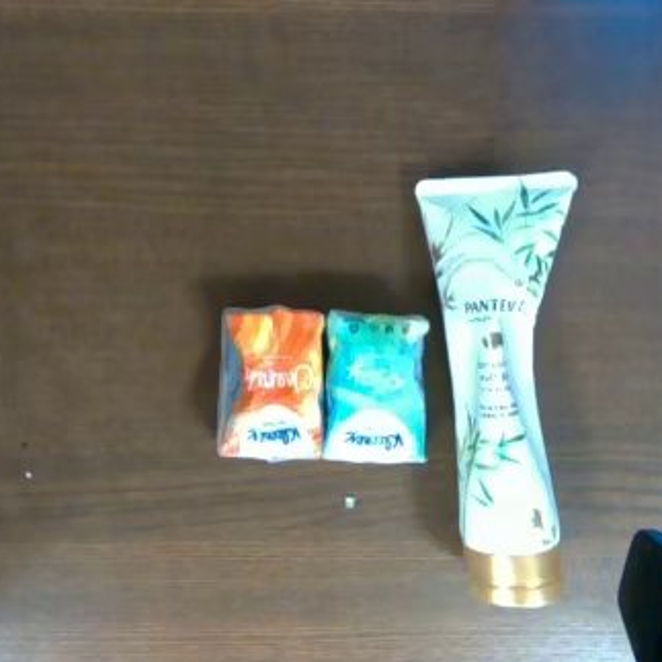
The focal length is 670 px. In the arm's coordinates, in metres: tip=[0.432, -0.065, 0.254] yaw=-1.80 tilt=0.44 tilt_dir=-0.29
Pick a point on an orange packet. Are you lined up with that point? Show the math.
Orange packet: pixel (271, 359)
Spot straight below the gripper: (283, 397)
Gap right in the picture: about -0.005 m
Gap up in the picture: about 0.018 m
Picture right, in the arm's axes = (cos(yaw), sin(yaw)) = (cos(-1.80), sin(-1.80)) = (-0.227, -0.974)
Picture up, in the arm's axes = (-sin(yaw), cos(yaw)) = (0.974, -0.227)
Move = gap right * picture right + gap up * picture up = -0.005 * (-0.227, -0.974) + 0.018 * (0.974, -0.227) = (0.019, 0.001) m
Goal = tip + move = (0.432, -0.065) + (0.019, 0.001) = (0.451, -0.064) m
Distance to move = sqrt(0.019^2 + 0.001^2) = 0.019 m
Lined up (within 0.02 m)? 0.019 < 0.02, so yes
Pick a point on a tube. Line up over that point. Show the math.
Tube: pixel (494, 216)
Spot straight below the gripper: (283, 397)
Gap right in the picture: about 0.102 m
Gap up in the picture: about 0.090 m
Picture right, in the arm's axes = (cos(yaw), sin(yaw)) = (cos(-1.80), sin(-1.80)) = (-0.227, -0.974)
Picture up, in the arm's axes = (-sin(yaw), cos(yaw)) = (0.974, -0.227)
Move = gap right * picture right + gap up * picture up = 0.102 * (-0.227, -0.974) + 0.090 * (0.974, -0.227) = (0.065, -0.120) m
Goal = tip + move = (0.432, -0.065) + (0.065, -0.120) = (0.497, -0.185) m
Distance to move = sqrt(0.065^2 + (-0.120)^2) = 0.136 m
Lined up already (within 0.02 m)? 0.136 >= 0.02, so no
